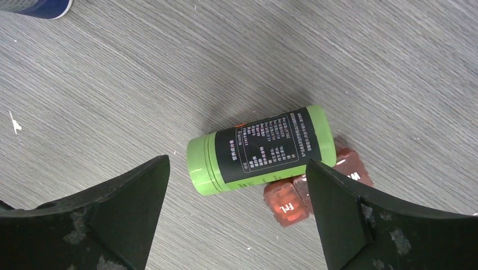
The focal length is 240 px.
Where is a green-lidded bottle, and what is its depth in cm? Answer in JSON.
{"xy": [257, 153], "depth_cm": 17.3}
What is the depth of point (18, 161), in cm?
25.7
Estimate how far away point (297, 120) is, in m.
0.173
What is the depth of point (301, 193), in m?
0.206
